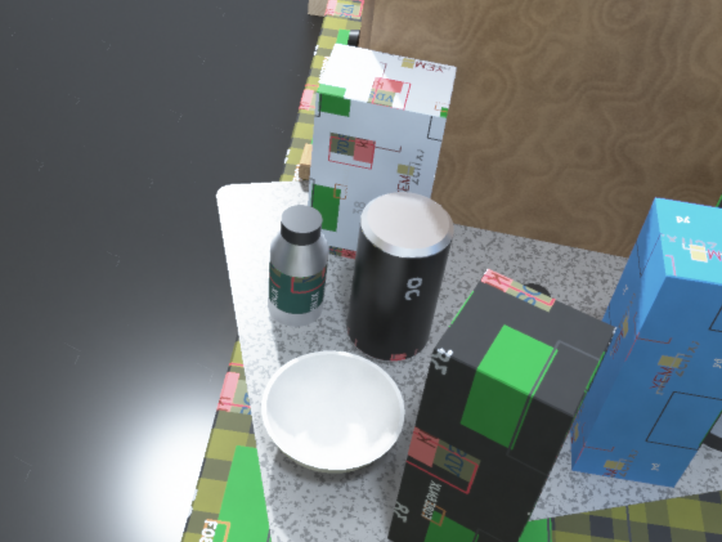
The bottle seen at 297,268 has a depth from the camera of sixty-eight centimetres.
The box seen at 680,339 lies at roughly fifty-five centimetres from the camera.
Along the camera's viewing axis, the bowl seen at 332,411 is sixty-seven centimetres out.
